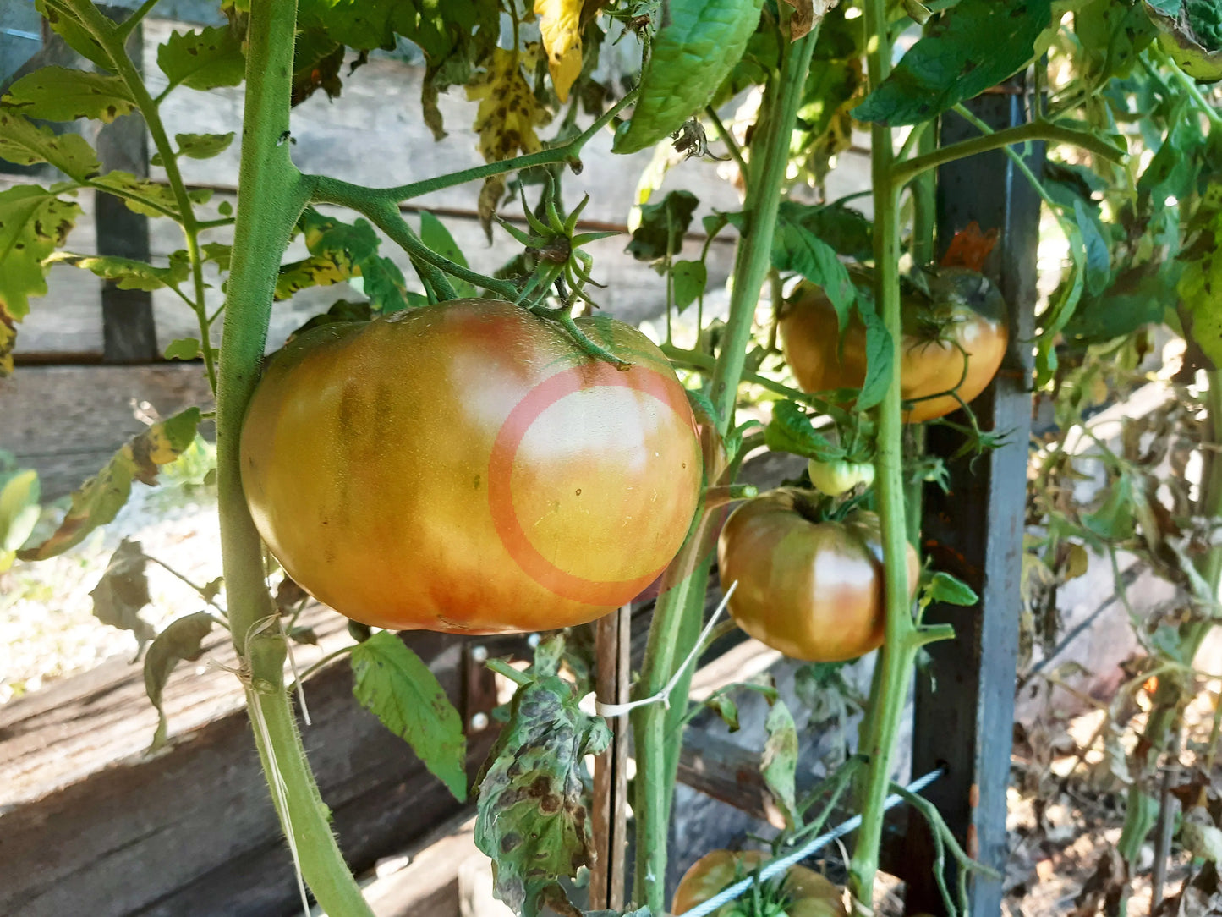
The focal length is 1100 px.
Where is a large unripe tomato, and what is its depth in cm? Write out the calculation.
Location: (469, 469)
Endpoints: (242, 461), (700, 475)
Apparent size = √((700 - 242)² + (475 - 461)²) = 458 px
Actual size ≈ 10.2 cm
Distance from the camera = focal length × actual size / apparent size = 1100 × 10.2 / 458 = 24.5 cm
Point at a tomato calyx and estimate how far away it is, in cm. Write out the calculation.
Location: (560, 266)
Endpoints: (548, 178), (594, 357)
Apparent size = √((594 - 548)² + (357 - 178)²) = 185 px
Actual size ≈ 4.3 cm
Distance from the camera = focal length × actual size / apparent size = 1100 × 4.3 / 185 = 25.6 cm
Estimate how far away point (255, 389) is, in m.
0.262
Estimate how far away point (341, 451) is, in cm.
24.1
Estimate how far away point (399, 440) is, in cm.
24.0
